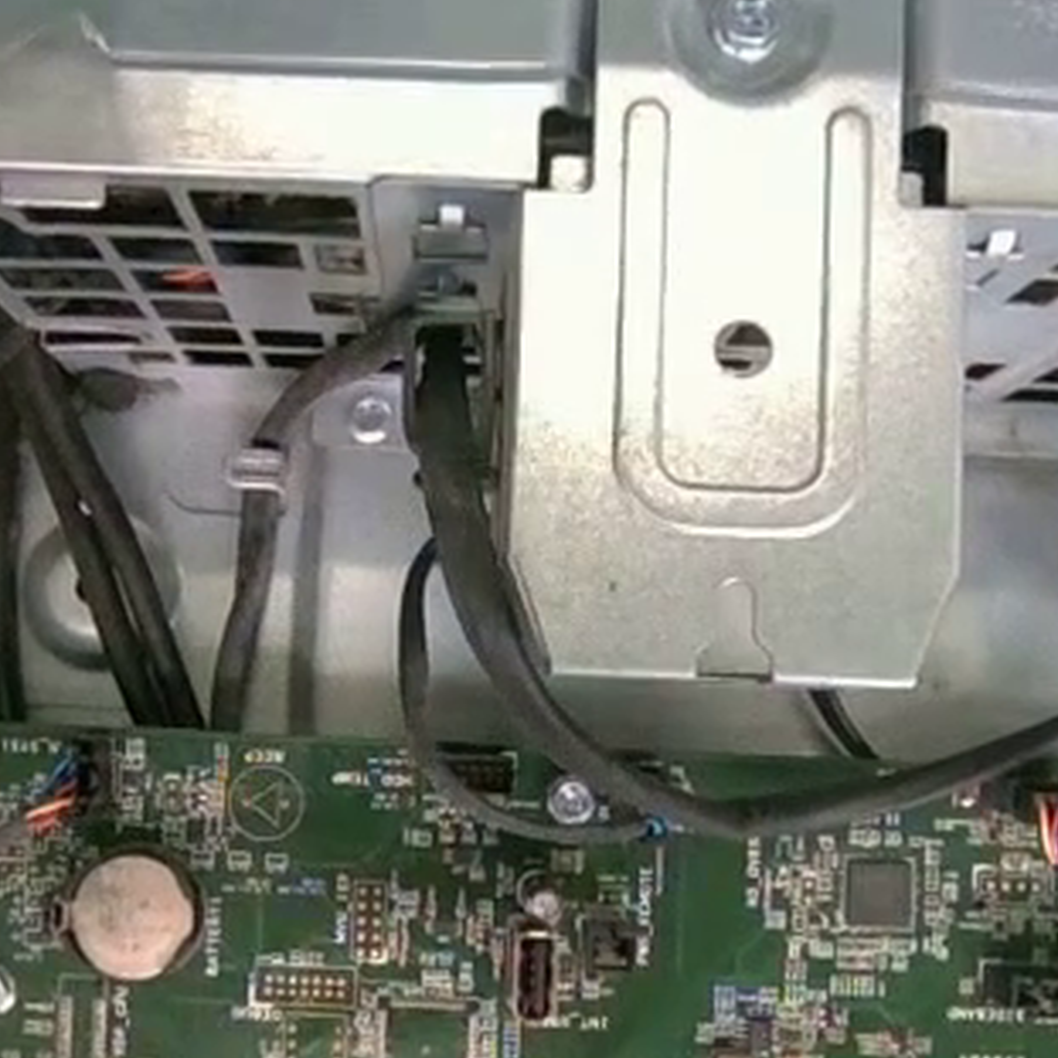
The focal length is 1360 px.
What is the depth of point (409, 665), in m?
0.228
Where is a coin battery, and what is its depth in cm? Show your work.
Pixel: (124, 913)
Endpoints: (86, 961), (182, 864)
Span in pixels = sqrt((182 - 86)**2 + (961 - 864)**2) = 136 px
True span ~ 2.2 cm
Depth = focal length * true span / span in pixels = 1360 * 2.2 / 136 = 22.0 cm
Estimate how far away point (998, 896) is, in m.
0.224
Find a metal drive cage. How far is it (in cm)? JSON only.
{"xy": [726, 277], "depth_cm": 14.5}
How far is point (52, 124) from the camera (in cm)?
14.7
